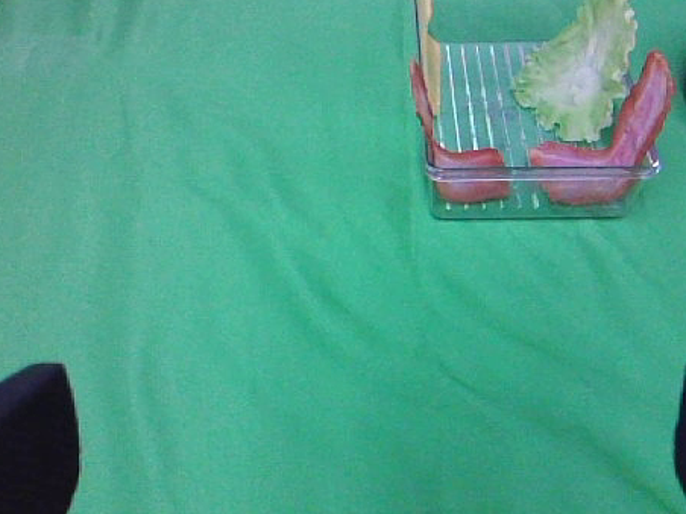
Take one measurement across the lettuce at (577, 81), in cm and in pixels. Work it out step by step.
Real span ~ 8.9 cm
Opposite edges: (541, 123), (635, 16)
Span in the image = sqrt((635 - 541)**2 + (123 - 16)**2) = 142 px
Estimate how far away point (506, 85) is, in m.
0.54
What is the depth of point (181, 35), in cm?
57.5
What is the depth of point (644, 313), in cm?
41.9
